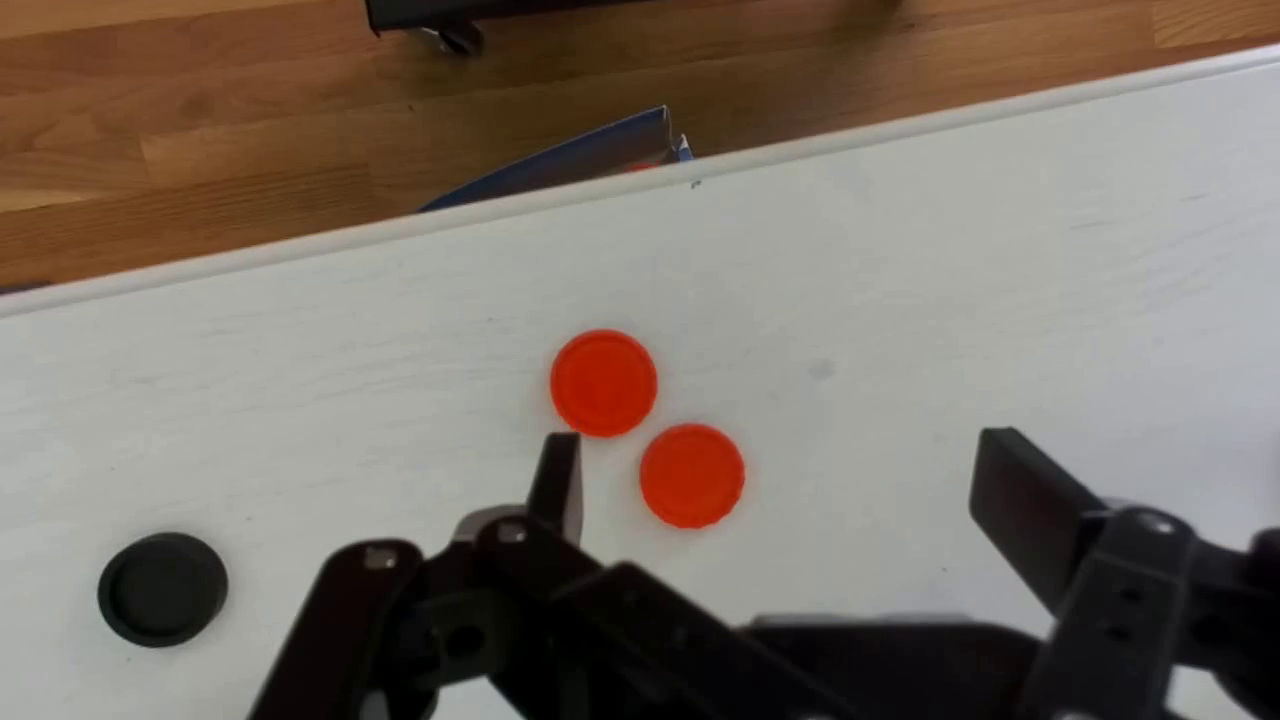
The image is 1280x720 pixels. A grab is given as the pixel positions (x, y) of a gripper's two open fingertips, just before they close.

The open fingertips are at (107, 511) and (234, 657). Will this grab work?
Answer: Yes

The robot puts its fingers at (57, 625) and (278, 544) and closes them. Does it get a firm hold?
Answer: No

